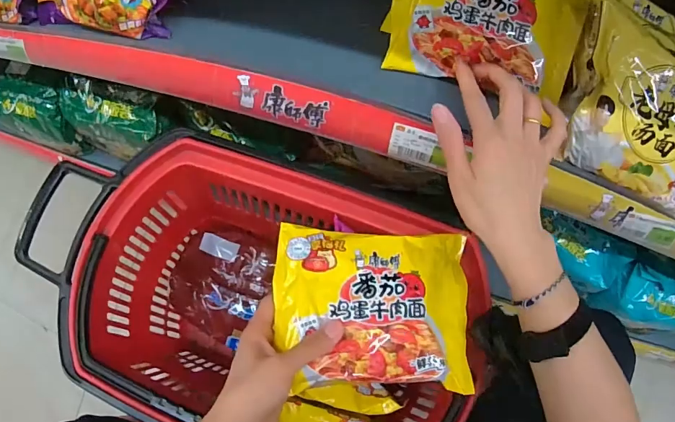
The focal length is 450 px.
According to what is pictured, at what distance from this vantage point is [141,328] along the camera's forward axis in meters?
0.566

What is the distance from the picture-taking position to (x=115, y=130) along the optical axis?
55.4 cm

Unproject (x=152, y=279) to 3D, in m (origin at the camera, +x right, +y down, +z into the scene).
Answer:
(-0.265, 0.100, 0.598)

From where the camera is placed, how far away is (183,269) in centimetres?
62.5

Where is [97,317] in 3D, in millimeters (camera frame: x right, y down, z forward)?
(-282, 129, 464)

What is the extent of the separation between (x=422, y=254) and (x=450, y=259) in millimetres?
37

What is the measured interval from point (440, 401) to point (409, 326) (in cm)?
18.3

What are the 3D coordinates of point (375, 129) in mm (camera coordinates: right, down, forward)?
(34, -71, 387)

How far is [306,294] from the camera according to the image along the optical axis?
0.358m

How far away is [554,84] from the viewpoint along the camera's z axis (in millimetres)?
365

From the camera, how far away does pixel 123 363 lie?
1.530ft

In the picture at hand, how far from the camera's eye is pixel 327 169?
1.926 ft

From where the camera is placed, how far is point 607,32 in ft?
0.979

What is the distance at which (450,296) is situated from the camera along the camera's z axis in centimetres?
38.4

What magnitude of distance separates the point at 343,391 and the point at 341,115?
11.90 inches
